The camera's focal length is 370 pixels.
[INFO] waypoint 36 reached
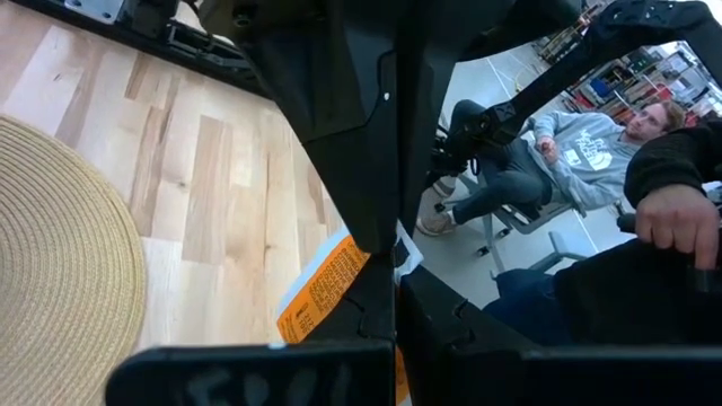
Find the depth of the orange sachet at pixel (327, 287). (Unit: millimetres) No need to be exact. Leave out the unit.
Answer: 119
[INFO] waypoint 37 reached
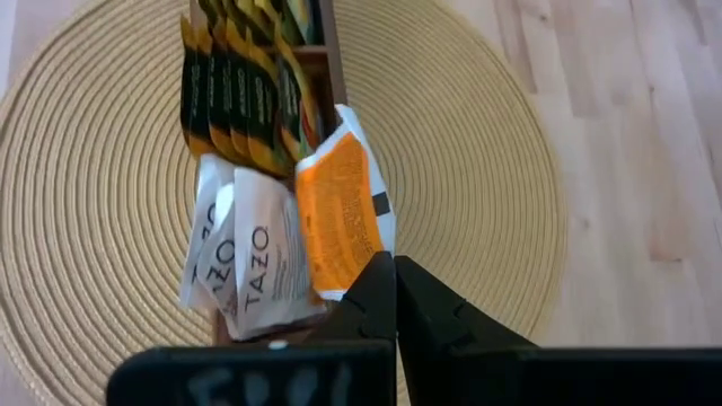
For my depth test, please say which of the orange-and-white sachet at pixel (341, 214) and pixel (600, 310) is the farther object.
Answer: pixel (600, 310)
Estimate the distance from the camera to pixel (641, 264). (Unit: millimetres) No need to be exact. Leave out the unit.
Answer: 286
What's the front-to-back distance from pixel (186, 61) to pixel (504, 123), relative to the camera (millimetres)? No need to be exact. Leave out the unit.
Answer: 119
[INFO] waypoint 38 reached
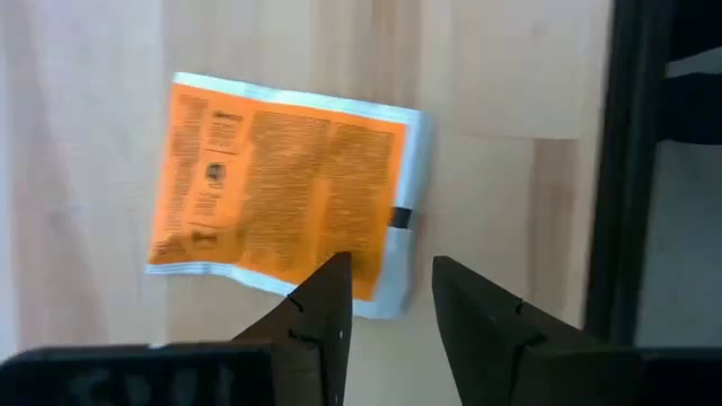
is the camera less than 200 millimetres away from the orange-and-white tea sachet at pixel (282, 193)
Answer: yes
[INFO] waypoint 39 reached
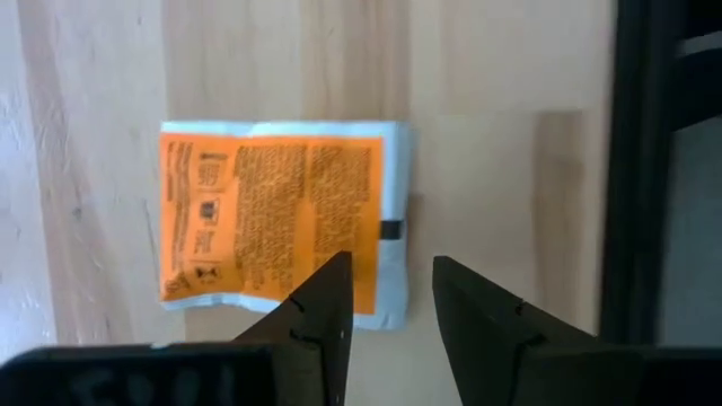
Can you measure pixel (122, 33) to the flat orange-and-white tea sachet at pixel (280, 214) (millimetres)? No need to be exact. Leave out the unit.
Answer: 77
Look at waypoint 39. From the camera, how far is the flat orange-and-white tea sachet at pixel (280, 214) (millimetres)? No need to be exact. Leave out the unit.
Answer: 118
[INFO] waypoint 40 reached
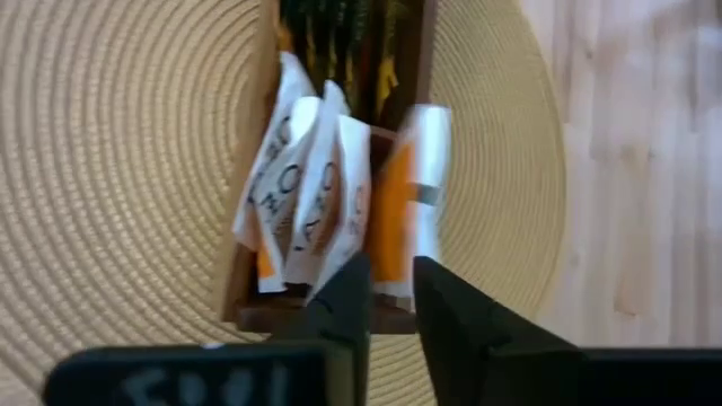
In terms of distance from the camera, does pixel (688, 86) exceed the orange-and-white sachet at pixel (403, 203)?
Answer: yes
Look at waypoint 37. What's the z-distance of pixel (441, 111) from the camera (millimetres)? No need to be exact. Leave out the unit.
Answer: 273
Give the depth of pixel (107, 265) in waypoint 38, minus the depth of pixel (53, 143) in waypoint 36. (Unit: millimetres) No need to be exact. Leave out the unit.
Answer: -239
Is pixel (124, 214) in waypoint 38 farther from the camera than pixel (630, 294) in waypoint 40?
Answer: no
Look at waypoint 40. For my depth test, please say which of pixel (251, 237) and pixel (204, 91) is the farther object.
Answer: pixel (204, 91)
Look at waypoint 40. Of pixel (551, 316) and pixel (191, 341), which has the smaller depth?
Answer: pixel (191, 341)
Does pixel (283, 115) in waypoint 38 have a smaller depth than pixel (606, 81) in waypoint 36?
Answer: yes
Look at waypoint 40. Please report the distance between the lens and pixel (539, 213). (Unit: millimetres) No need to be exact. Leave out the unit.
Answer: 274
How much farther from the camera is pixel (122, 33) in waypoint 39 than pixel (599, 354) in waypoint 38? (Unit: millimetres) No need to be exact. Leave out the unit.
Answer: 73
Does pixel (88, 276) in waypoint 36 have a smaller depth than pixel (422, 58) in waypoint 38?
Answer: no
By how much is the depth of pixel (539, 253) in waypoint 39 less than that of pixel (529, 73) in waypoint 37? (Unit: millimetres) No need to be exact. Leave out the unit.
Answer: 178
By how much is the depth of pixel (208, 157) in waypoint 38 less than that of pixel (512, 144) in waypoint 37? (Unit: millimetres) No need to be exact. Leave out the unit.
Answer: 168
